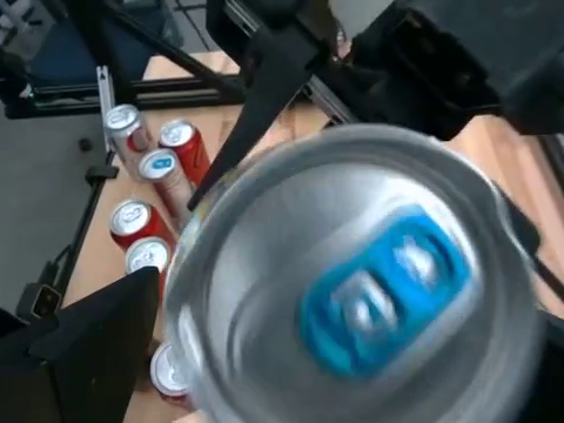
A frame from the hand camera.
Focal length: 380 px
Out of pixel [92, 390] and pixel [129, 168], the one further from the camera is pixel [129, 168].
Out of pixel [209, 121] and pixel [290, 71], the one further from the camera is pixel [209, 121].
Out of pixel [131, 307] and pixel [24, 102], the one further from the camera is pixel [24, 102].
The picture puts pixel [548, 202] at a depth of 571 millimetres.
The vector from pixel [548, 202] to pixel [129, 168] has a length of 641 millimetres.
